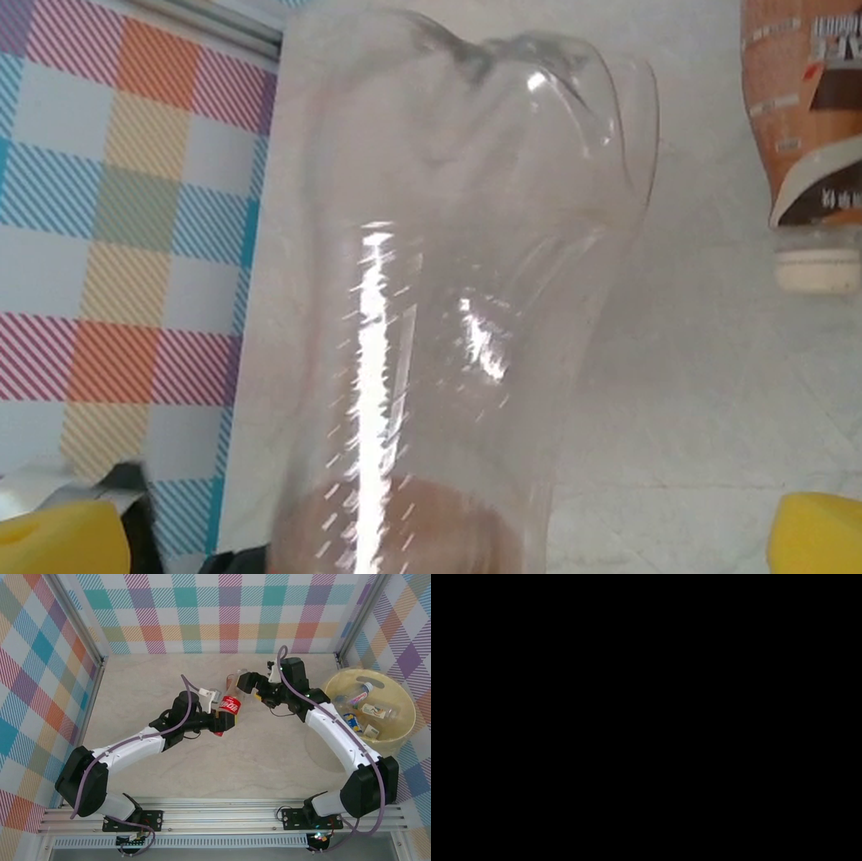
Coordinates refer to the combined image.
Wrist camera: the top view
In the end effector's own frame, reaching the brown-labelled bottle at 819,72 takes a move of 152 millimetres to the right, 36 millimetres up and 201 millimetres forward.
